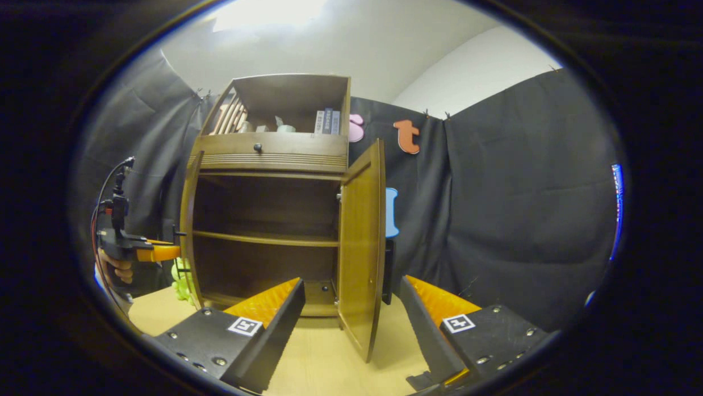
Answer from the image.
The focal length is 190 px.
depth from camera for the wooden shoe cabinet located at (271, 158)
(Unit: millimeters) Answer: The depth is 490 millimeters.
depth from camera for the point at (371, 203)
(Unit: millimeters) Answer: The depth is 295 millimeters.
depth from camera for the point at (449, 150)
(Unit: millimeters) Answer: The depth is 1140 millimeters.
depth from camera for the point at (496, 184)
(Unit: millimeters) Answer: The depth is 752 millimeters.
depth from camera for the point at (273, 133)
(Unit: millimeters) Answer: The depth is 504 millimeters.
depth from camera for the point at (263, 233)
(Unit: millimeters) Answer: The depth is 596 millimeters.
